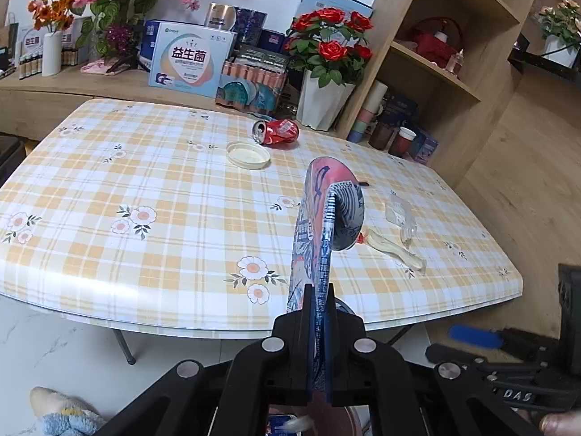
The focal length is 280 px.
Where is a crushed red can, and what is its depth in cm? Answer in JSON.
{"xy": [265, 131], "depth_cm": 57.7}
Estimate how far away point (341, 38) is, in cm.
78.3
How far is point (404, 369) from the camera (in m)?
0.07
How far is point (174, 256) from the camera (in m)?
0.30
